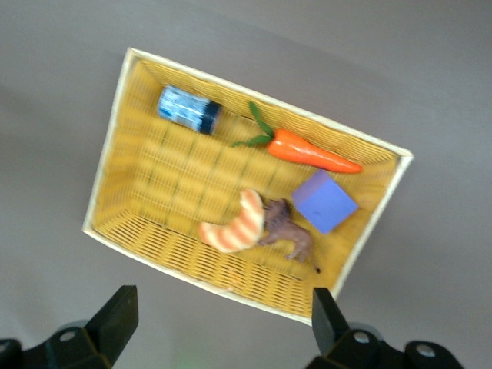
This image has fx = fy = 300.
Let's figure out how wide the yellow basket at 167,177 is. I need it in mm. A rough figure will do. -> 383
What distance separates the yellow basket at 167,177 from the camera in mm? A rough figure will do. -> 477
